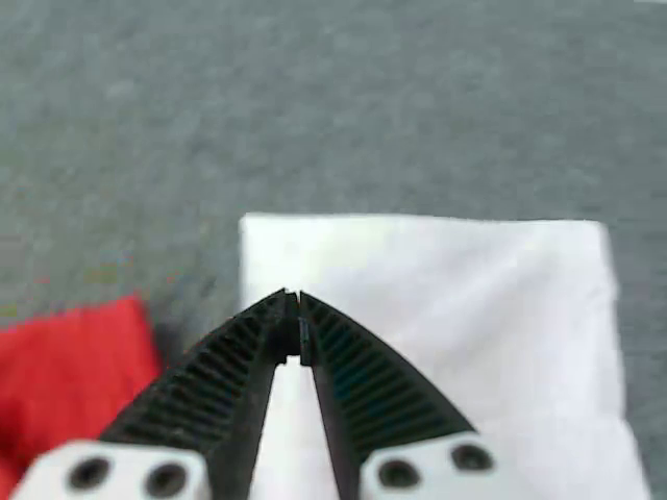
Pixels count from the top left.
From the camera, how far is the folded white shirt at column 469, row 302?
20.2 cm

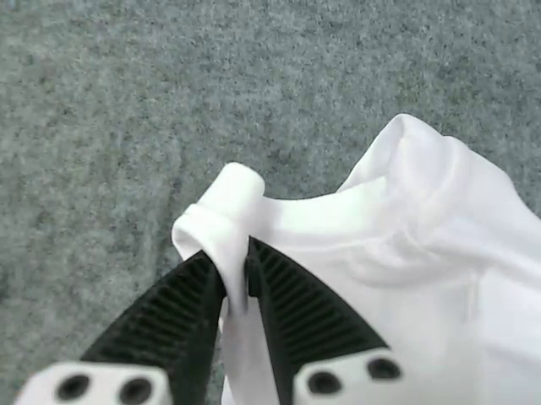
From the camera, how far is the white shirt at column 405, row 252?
14.6 cm

